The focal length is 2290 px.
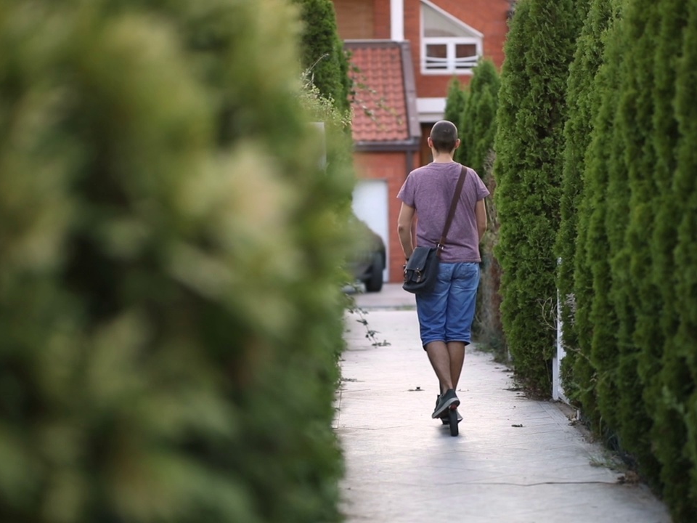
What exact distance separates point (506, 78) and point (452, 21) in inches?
1605

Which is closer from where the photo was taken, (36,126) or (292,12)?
(36,126)

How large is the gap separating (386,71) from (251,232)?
52.3 meters

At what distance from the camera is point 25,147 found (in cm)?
433

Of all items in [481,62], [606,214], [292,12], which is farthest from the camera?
[481,62]

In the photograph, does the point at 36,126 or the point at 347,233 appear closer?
the point at 36,126

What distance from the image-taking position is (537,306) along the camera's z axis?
18.2 m

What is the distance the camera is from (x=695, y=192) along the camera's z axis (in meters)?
9.22

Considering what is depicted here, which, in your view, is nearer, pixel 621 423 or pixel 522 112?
pixel 621 423

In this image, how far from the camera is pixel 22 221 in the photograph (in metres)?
4.26

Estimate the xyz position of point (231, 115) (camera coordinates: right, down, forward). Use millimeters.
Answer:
(-288, -358, 5647)

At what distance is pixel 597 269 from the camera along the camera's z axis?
12.7m

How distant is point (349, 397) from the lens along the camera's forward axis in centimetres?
1908

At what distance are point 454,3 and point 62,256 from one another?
55.2m

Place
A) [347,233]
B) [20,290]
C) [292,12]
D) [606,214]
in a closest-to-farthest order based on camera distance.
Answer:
[20,290], [347,233], [292,12], [606,214]

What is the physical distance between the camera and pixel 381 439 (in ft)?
49.6

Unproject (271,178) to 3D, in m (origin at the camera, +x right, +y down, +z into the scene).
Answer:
(-0.16, -0.17, 4.79)

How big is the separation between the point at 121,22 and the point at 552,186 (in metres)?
13.8

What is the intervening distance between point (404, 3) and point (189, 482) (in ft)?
182

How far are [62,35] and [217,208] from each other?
20.5 inches

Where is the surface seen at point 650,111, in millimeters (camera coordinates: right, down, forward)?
(1412, -702, 10702)

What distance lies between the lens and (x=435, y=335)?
1604cm

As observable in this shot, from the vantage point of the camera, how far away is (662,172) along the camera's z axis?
32.8 feet
